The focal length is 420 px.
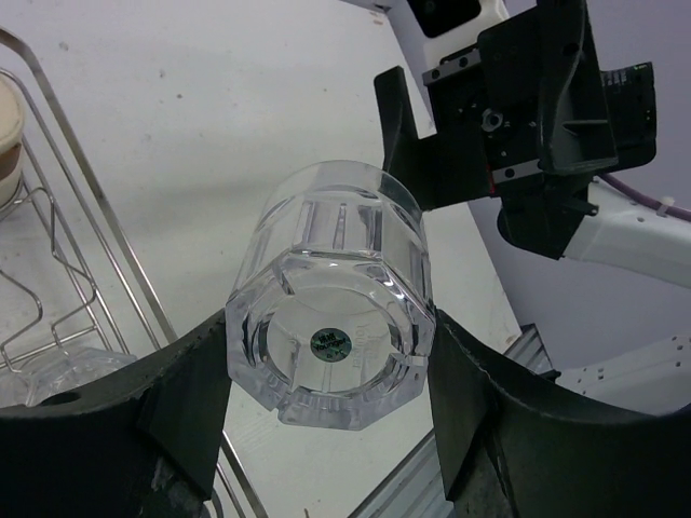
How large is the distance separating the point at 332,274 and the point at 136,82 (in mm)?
422

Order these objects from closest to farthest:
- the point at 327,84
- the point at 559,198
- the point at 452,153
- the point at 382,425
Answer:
the point at 452,153
the point at 559,198
the point at 382,425
the point at 327,84

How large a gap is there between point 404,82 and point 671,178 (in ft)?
2.018

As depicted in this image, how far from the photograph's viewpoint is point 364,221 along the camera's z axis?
14.4cm

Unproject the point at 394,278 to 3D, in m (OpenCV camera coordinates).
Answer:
(0.012, 0.005, 0.123)

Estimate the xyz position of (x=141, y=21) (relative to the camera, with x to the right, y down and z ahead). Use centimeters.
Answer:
(-23.1, -26.5, 45.7)

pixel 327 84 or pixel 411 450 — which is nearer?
pixel 411 450

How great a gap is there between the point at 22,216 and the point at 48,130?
0.274 feet

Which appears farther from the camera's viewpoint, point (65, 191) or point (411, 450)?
point (411, 450)

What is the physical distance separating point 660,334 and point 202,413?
85.4cm

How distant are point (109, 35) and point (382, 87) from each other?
1.058 feet

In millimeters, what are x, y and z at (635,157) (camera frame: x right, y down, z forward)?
(206, -77, 302)

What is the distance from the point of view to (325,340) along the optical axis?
0.439 ft

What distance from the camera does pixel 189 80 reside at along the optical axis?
0.475 meters

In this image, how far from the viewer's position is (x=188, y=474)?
0.100 metres

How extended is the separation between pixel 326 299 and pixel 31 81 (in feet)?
1.303

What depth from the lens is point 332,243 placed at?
0.420 ft

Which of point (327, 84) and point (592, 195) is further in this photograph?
point (327, 84)

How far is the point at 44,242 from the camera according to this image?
0.333 meters

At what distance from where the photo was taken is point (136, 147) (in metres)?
0.408

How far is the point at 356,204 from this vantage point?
0.505ft

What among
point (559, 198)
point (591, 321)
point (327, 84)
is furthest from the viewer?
point (591, 321)

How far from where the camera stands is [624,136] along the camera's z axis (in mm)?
288
